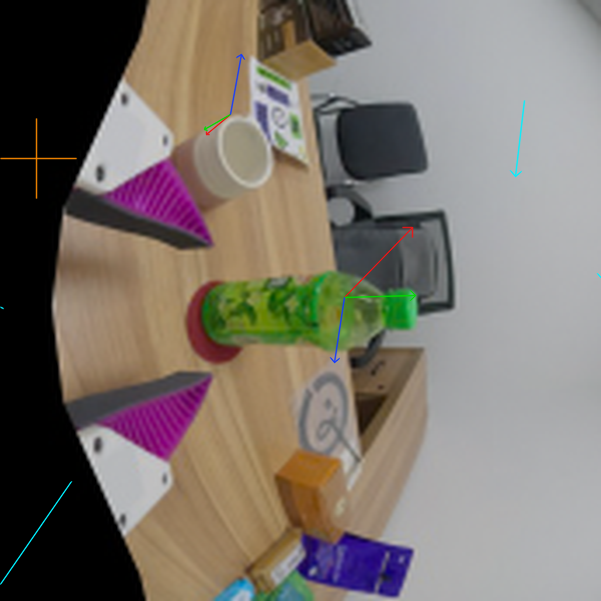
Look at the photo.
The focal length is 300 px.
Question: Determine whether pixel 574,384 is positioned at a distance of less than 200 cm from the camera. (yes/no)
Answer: yes

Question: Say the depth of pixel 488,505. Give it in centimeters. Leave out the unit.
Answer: 71.3

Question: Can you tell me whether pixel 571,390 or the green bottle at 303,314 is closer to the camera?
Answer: green bottle at 303,314

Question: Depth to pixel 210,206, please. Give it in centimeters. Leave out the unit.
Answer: 27.9

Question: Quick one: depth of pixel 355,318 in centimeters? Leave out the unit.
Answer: 20.7

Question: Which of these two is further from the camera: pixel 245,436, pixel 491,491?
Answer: pixel 491,491

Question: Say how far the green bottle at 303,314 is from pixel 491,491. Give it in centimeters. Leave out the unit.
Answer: 111.1

